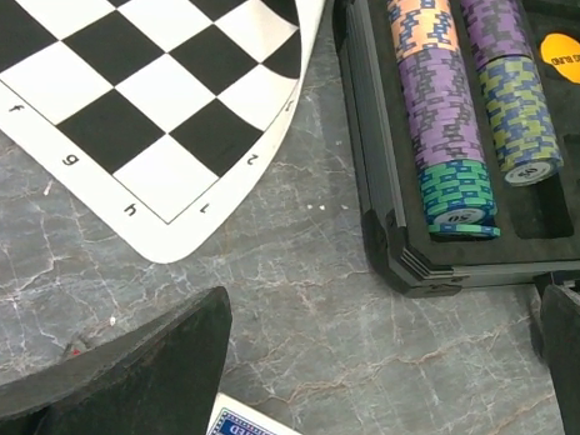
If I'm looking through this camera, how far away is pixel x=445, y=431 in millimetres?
277 mm
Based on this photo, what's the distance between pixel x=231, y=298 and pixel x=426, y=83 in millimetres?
151 mm
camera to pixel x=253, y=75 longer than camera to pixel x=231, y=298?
yes
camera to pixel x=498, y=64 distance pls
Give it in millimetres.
298 mm
